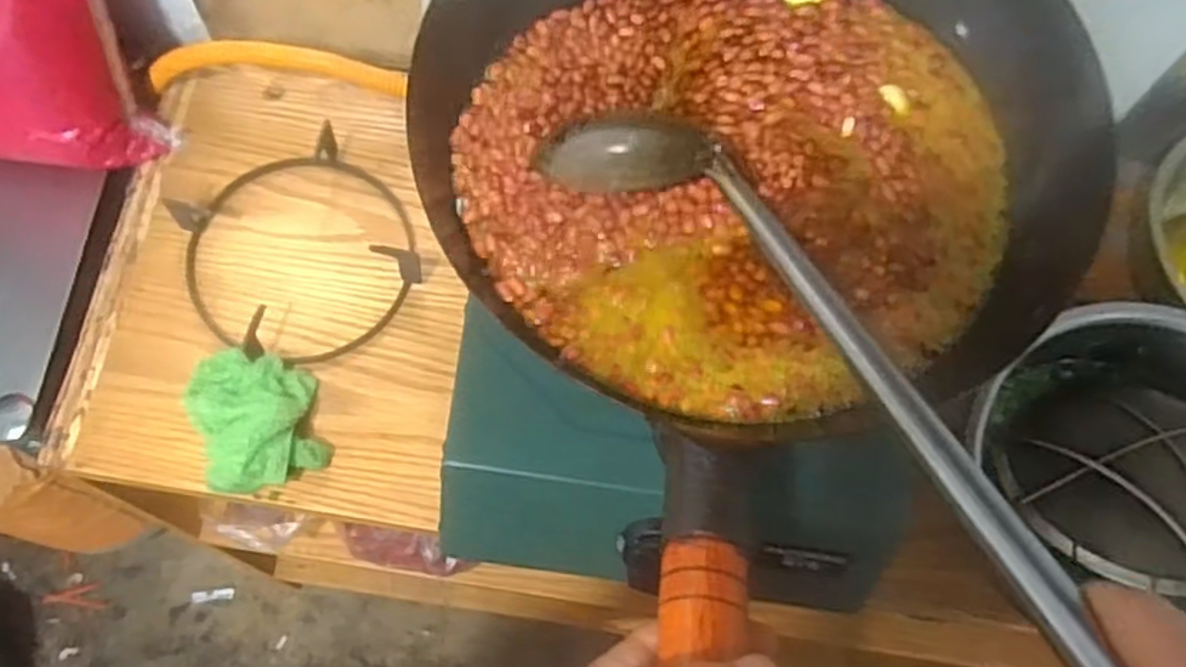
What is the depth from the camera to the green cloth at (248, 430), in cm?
63.6
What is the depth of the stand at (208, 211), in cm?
67.2
